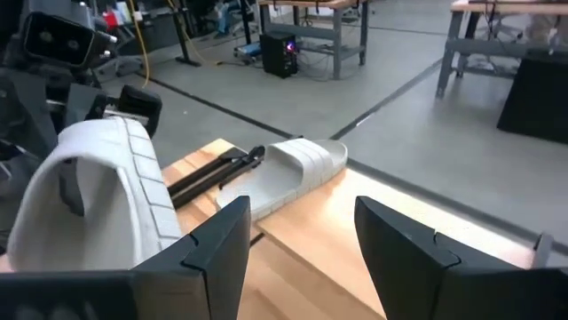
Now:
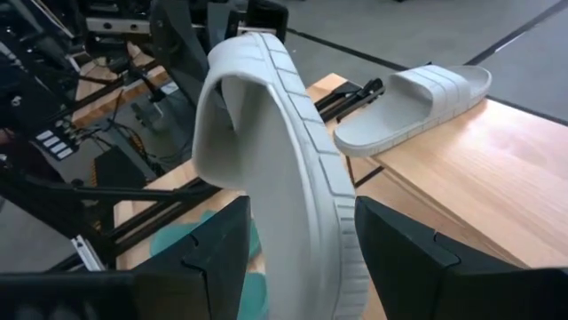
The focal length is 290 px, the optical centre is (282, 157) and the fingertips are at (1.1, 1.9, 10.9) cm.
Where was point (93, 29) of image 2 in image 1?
out of view
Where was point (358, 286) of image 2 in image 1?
out of view
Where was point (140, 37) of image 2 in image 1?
out of view
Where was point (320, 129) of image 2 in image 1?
[168, 213]
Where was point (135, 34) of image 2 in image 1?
out of view
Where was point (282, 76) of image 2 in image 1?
[138, 161]
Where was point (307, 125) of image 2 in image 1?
[154, 210]
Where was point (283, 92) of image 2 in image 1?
[135, 177]
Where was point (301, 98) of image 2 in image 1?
[153, 183]
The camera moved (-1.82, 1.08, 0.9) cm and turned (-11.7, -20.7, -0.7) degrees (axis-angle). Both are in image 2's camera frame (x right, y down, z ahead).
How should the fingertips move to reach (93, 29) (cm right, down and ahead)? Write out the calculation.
In image 1: out of view, so can't triangulate
Depth by eye ≈ 23.5 cm
Right of the camera ≈ -15.5 cm
Down from the camera ≈ -10.4 cm
Offset = (right, down, depth) − fingertips = (-15.5, -10.4, 23.5) − (1.1, 1.9, 10.9) = (-16.6, -12.3, 12.6) cm
Would closing now pinch that exact spot? no
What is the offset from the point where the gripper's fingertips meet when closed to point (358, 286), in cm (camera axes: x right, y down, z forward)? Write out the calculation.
In image 1: out of view, so can't triangulate
Depth by eye ≈ 12.5 cm
Right of the camera = (x − centre x) × depth ÷ focal length = (358 − 282) × 12.5 ÷ 290 = 3.3 cm
Down from the camera = (y − centre y) × depth ÷ focal length = (286 − 157) × 12.5 ÷ 290 = 5.6 cm
Offset = (right, down, depth) − fingertips = (3.3, 5.6, 12.5) − (1.1, 1.9, 10.9) = (2.2, 3.7, 1.6) cm
Would closing now pinch that exact spot? no
